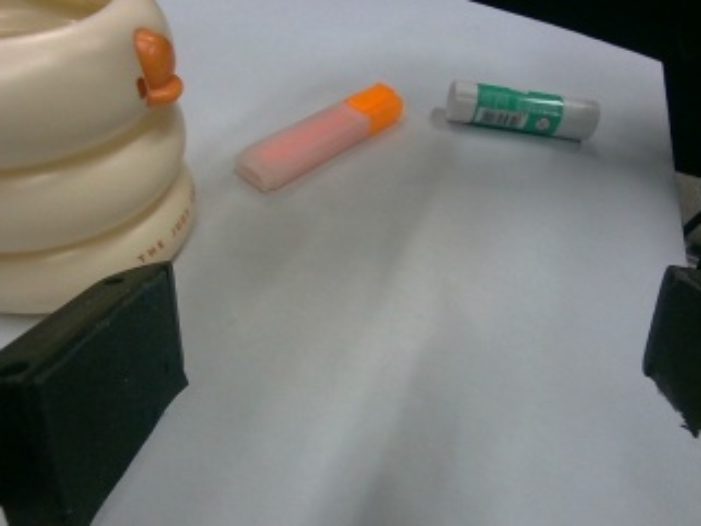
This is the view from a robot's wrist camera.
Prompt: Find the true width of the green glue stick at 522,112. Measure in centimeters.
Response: ~2.6 centimeters

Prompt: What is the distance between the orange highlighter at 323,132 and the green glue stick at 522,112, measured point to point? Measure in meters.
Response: ~0.133 meters

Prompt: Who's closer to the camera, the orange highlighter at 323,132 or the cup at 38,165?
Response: the cup

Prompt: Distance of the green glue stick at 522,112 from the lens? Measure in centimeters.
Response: ~30.4 centimeters

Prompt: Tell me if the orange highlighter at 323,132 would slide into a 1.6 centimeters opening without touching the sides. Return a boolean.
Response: false

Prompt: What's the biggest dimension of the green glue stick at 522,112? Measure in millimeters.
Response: ~100 millimeters

